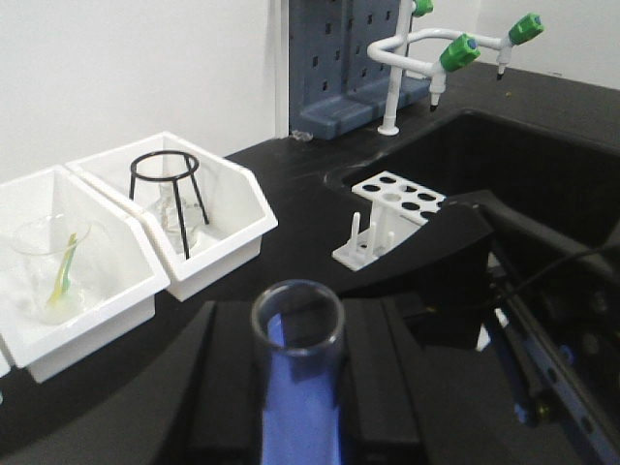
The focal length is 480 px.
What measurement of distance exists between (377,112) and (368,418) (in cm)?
99.6

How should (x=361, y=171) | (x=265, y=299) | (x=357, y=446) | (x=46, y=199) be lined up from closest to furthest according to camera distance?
(x=357, y=446) → (x=265, y=299) → (x=46, y=199) → (x=361, y=171)

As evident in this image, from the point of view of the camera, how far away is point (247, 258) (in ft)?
2.07

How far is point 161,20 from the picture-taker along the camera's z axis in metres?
0.72

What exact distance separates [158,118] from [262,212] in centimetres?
28.9

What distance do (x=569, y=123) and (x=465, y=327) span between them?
105.1 centimetres

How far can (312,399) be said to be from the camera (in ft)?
0.32

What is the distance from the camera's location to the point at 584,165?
3.275 feet

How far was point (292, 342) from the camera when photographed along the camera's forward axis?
0.10 metres

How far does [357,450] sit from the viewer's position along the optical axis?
79 millimetres

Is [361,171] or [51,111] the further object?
[361,171]

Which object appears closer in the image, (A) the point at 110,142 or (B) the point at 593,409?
(B) the point at 593,409

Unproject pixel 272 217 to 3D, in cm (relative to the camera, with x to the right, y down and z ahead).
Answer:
(-4.0, 0.8, 61.3)

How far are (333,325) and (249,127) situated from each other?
0.86 m

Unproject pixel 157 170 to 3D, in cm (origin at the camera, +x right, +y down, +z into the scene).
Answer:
(-19.7, -5.4, 64.5)

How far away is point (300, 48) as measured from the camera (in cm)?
91.4

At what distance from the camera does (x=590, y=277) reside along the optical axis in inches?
7.49

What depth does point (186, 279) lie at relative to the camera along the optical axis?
1.812 ft

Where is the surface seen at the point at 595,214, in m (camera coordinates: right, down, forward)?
(0.597, 0.007, 1.001)

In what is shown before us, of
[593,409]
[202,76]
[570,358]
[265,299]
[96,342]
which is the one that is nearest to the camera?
[265,299]

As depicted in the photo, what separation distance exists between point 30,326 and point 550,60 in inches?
58.57

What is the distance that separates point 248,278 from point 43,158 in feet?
1.10
